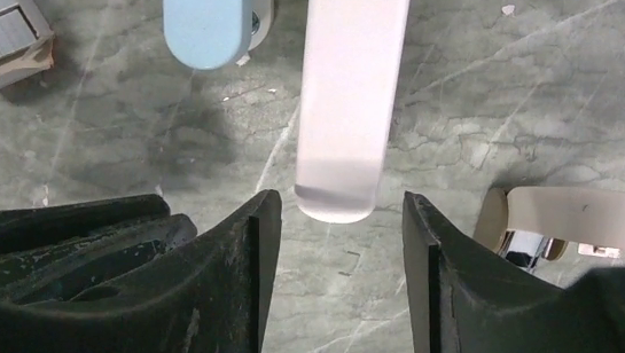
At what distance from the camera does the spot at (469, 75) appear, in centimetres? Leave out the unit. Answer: 17.9
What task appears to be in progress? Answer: Possibly picking up an object
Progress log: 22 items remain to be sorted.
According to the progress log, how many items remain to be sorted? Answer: There are 22 items remaining to be sorted.
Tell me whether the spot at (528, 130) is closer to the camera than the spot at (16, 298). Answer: no
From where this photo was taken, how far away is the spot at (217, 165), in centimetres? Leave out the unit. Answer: 20.6
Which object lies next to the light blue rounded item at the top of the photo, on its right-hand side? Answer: A long, pale, round-ended object
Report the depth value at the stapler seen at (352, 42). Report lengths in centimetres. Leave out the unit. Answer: 13.8
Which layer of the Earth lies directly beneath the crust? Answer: The mantle
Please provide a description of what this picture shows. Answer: Two black gripper fingers point toward a long, pale object on a grey, marble-patterned surface, with several other objects lying around it.
